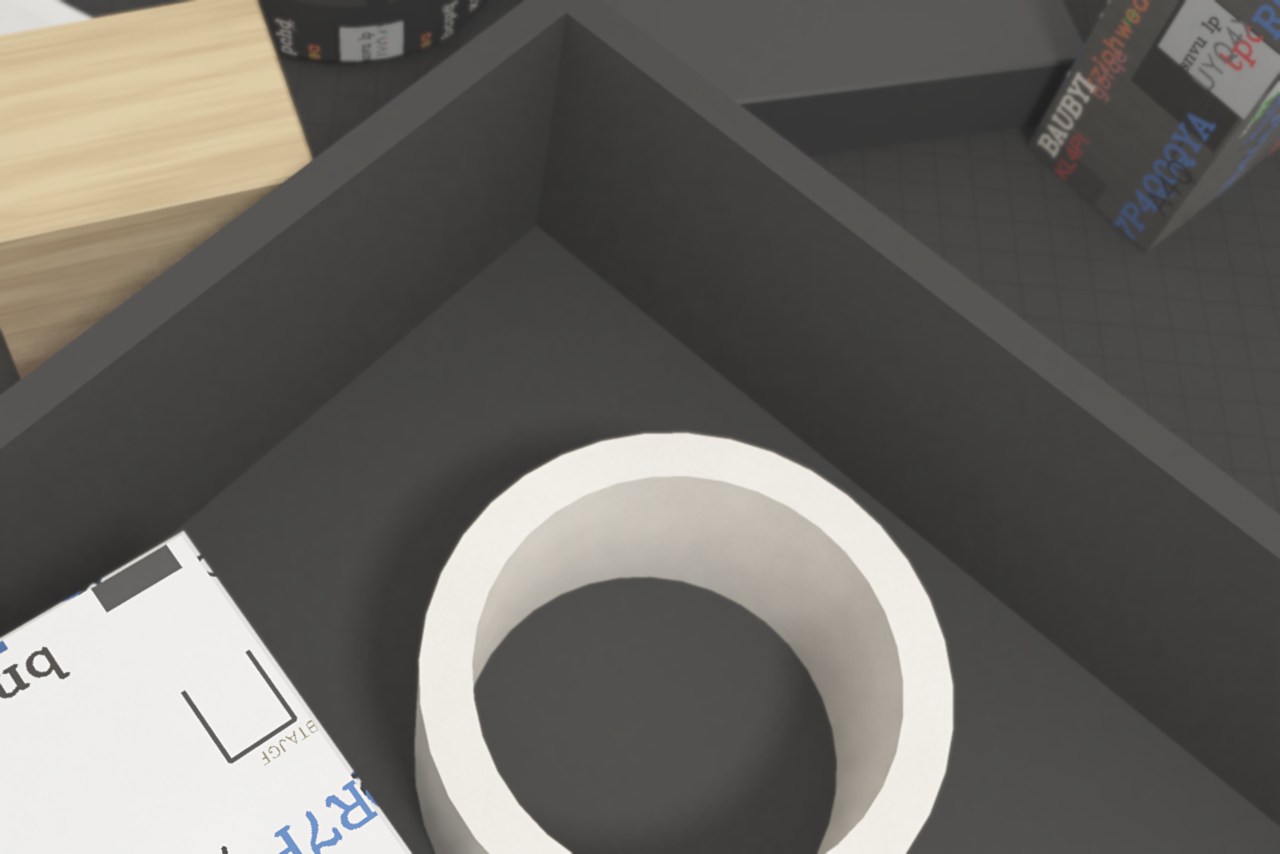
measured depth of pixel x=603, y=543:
0.319 m.
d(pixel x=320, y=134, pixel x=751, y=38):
0.106 m.
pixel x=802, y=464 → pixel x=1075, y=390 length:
0.081 m.
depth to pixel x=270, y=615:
0.324 m.
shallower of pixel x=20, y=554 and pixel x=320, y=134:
Pixel x=20, y=554.
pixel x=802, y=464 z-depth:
0.358 m.
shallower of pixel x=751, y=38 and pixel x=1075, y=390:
Pixel x=1075, y=390.
